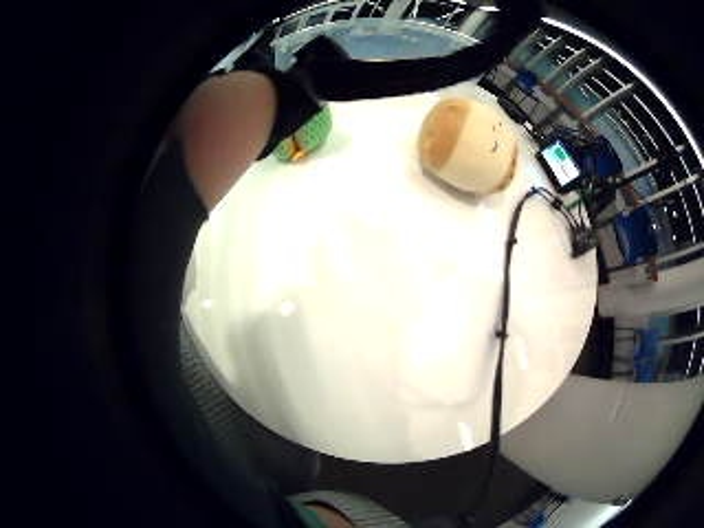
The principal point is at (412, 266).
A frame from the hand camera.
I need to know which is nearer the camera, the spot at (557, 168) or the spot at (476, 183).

the spot at (476, 183)

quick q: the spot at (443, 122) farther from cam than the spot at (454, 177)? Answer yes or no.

no

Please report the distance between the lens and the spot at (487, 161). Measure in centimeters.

14.4 centimeters

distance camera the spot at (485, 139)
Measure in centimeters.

12.9 centimeters

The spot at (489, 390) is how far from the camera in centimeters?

15.2 centimeters

